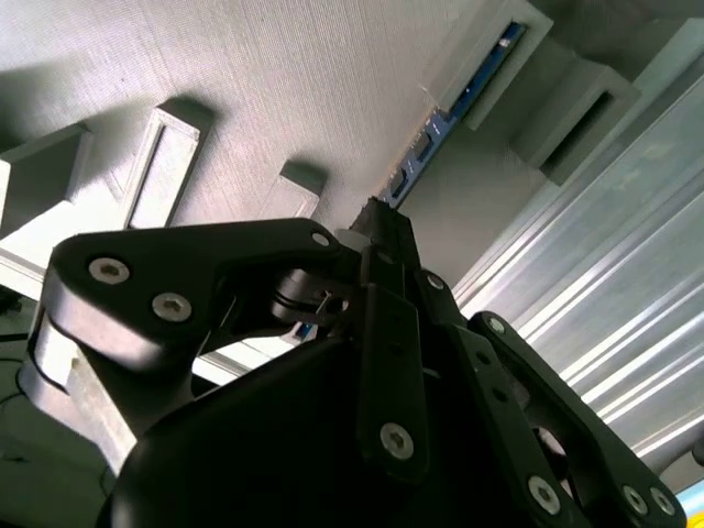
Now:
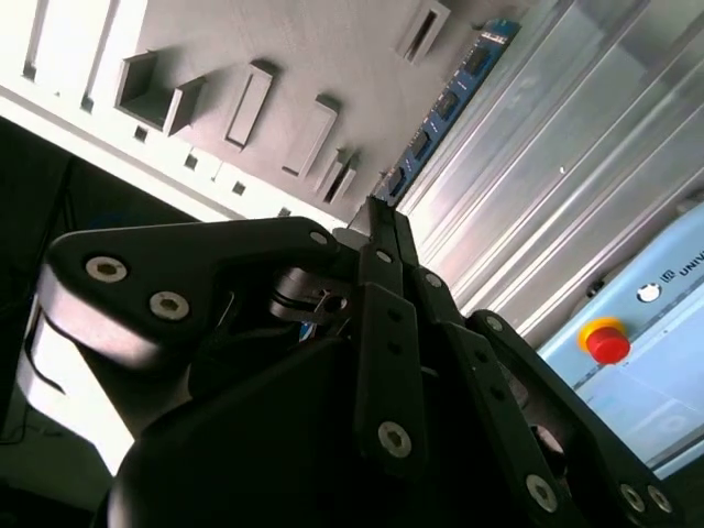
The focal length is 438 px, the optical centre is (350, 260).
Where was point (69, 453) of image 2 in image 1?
[34, 478]
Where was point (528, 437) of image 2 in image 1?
on the gripper
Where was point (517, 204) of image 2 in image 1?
[603, 329]
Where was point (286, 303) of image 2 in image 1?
moved
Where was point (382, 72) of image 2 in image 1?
[401, 125]
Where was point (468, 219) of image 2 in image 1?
hidden
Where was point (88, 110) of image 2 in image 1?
out of view
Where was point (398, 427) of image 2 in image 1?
on the gripper
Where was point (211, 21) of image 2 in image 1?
[88, 24]
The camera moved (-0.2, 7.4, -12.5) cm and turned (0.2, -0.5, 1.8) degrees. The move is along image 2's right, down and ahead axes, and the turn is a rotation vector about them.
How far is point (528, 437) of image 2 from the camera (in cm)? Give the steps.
Match in image 1: it moves with the camera, so can't triangulate
Depth ≈ 8.0 cm
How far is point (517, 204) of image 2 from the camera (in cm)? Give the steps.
Match in image 1: (603, 329)
Lens distortion: small
Without the rotation = (603, 329) rotated by (-0.2, 0.5, -1.8) degrees = (610, 323)
Shift in y = 323 - 204 = 119 px
Pixels from centre = 323 - 260 = 63 px
Depth = (focal length * move down - pixels from centre * move ahead) / shift = (438 * 7.4 - 63 * (-12.5)) / 119 = (3241.2 - (-787.5)) / 119 = 4028.7 / 119 = 33.9 cm
